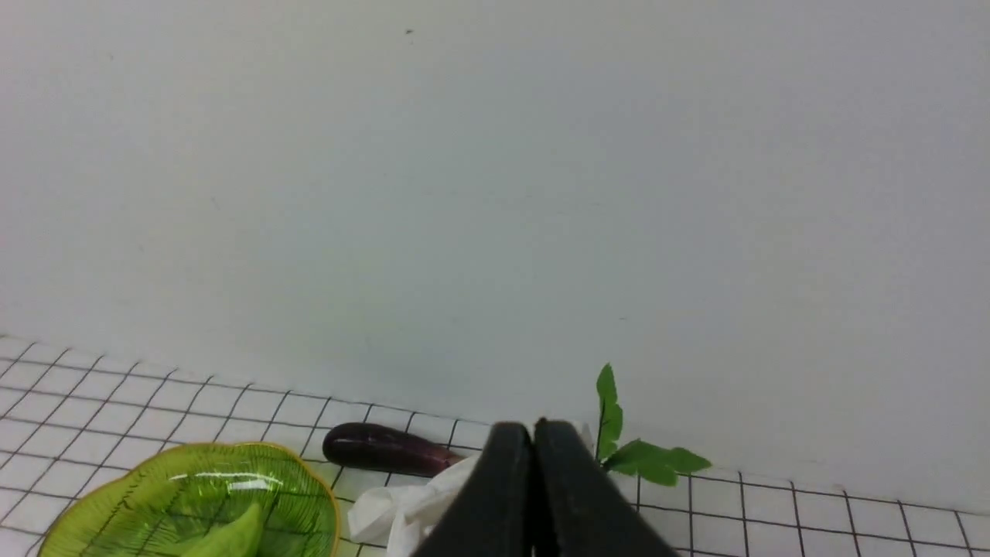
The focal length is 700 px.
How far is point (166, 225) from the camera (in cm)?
66.4
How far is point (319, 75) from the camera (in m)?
0.53
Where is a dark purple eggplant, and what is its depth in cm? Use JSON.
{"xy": [362, 445], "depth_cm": 66.4}
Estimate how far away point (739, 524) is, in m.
0.64
